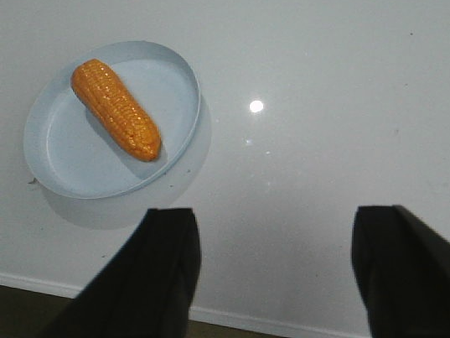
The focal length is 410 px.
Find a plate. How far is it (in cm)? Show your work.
Location: (71, 153)
Edges: (33, 172), (192, 71)
Size in the image = sqrt((192 - 33)^2 + (172 - 71)^2) = 188 px
Real size ≈ 18.3 cm
Distance from the camera = focal length * real size / size in the image = 410 * 18.3 / 188 = 39.9 cm
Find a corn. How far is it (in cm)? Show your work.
Location: (95, 84)
Edges: (103, 124), (133, 98)
Size in the image = sqrt((133 - 103)^2 + (124 - 98)^2) = 40 px
Real size ≈ 3.8 cm
Distance from the camera = focal length * real size / size in the image = 410 * 3.8 / 40 = 39.0 cm
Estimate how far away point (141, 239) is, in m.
0.098
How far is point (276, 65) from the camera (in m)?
0.441
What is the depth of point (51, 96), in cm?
45.0
